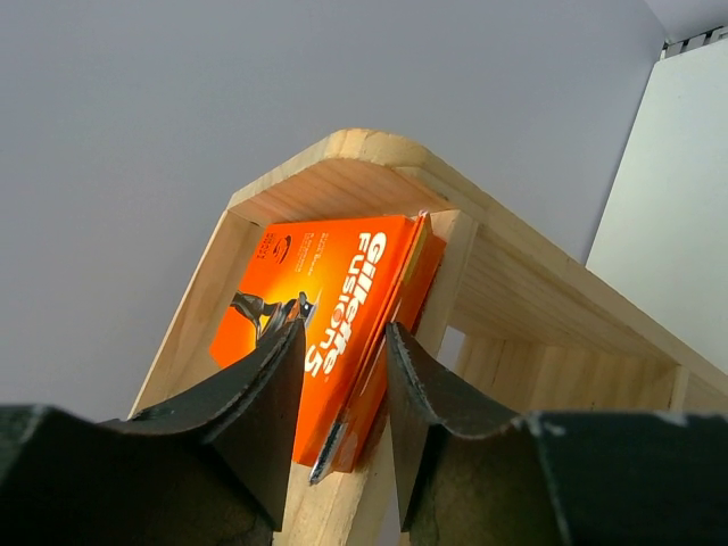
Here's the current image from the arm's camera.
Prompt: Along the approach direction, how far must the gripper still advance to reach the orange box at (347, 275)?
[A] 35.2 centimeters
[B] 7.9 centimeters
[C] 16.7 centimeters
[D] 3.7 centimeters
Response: [D]

